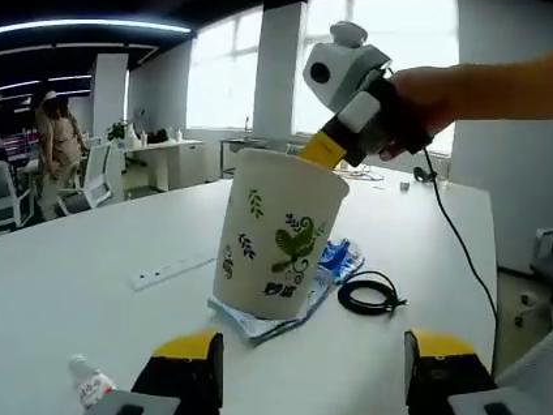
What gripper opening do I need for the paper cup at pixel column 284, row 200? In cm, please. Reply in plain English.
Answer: In reality, the paper cup at pixel column 284, row 200 is 5.3 centimetres wide.
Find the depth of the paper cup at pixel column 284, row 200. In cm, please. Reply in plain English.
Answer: The z-distance from the camera to the paper cup at pixel column 284, row 200 is 12.9 centimetres.
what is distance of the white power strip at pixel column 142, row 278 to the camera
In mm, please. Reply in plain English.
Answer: The camera sees the white power strip at pixel column 142, row 278 at a depth of 456 millimetres.
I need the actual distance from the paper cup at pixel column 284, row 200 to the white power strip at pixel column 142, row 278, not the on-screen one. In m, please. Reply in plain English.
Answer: The distance from the paper cup at pixel column 284, row 200 to the white power strip at pixel column 142, row 278 is 0.480 metres.
